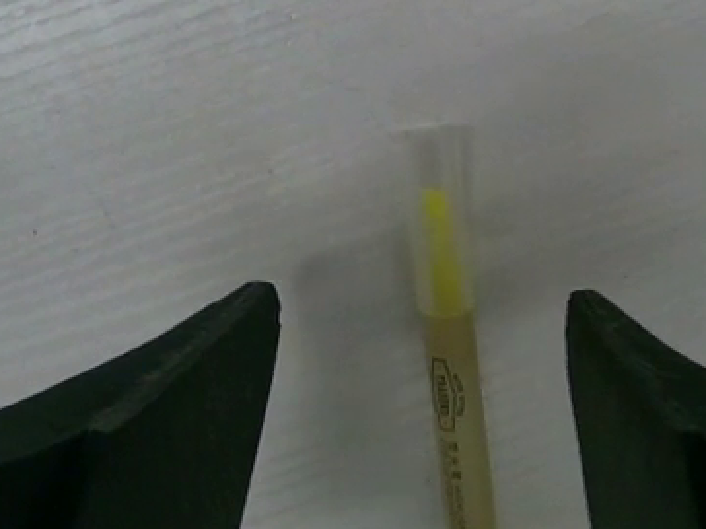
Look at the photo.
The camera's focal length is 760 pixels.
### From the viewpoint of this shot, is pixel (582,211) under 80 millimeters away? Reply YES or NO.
NO

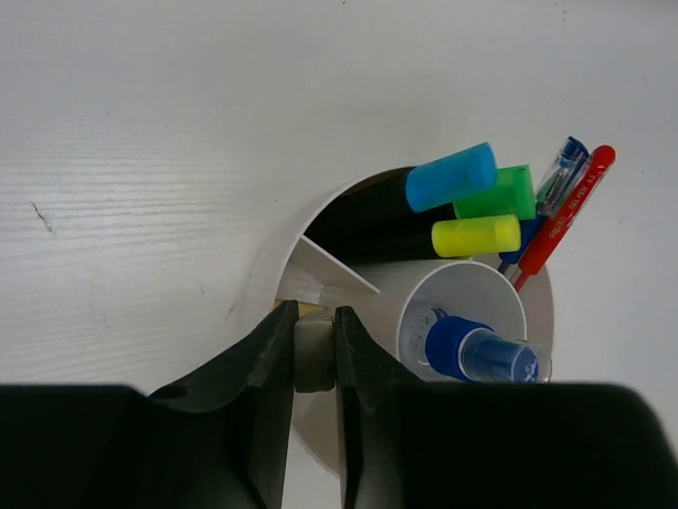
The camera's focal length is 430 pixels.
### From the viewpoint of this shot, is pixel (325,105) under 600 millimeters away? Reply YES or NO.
YES

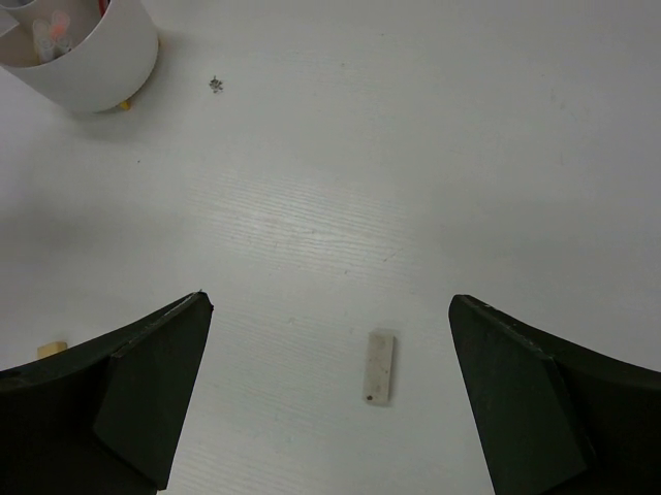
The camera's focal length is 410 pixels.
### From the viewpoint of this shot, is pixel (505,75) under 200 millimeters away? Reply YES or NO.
NO

